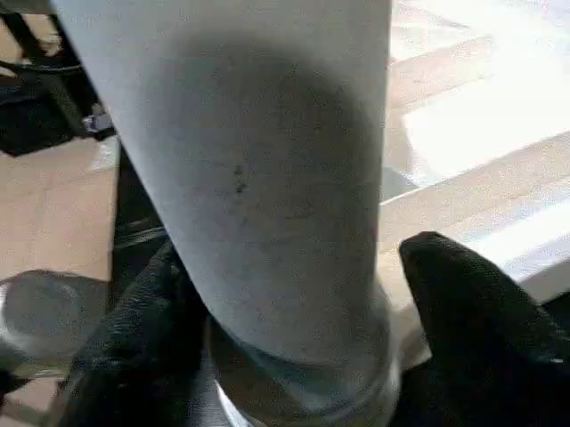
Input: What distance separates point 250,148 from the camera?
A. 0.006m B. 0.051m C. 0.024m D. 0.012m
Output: B
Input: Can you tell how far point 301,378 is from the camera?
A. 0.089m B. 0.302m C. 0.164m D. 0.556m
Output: A
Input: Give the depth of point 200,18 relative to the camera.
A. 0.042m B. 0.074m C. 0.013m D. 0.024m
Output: A
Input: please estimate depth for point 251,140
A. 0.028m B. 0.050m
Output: B
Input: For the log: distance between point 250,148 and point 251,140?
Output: 0.001m.
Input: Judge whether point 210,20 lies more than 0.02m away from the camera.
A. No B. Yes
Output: B
